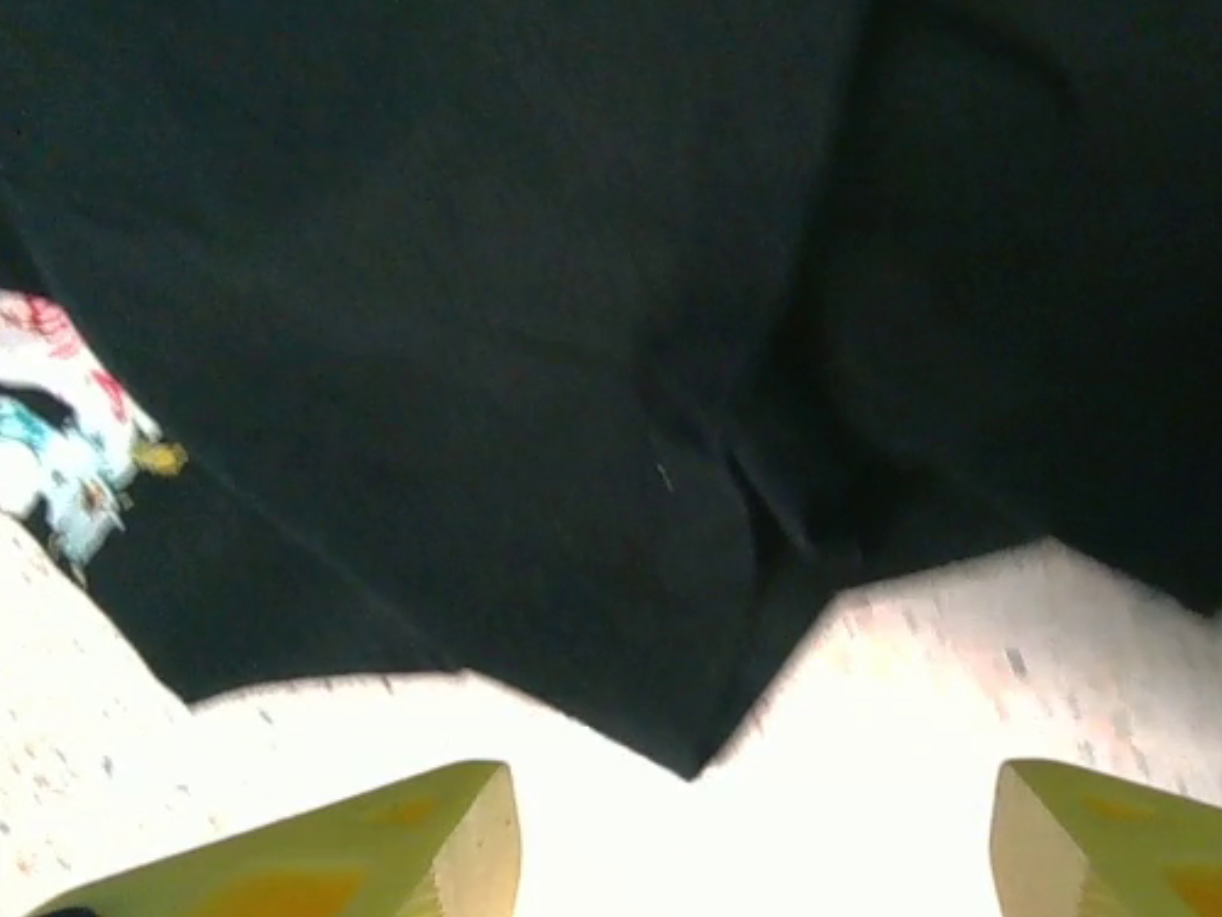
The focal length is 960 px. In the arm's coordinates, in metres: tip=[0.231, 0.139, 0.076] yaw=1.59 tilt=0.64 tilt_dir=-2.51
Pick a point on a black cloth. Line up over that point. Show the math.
Black cloth: at (890, 294)
Where the gripper would land: (917, 685)
Error right in the picture ≈ -0.001 m
Error up in the picture ≈ 0.061 m
Picture right, in the arm's axes = (cos(yaw), sin(yaw)) = (cos(1.59), sin(1.59)) = (-0.019, 1.000)
Picture up, in the arm's axes = (-sin(yaw), cos(yaw)) = (-1.000, -0.019)
Move = error right × picture right + error up × picture up = -0.001 × (-0.019, 1.000) + 0.061 × (-1.000, -0.019) = (-0.061, -0.002) m
Goal = tip + move = (0.231, 0.139) + (-0.061, -0.002) = (0.170, 0.137) m
Distance to move = √((-0.061)² + (-0.002)²) = 0.061 m
Lined up before the move (within 0.02 m)? 0.061 ≥ 0.02, so no
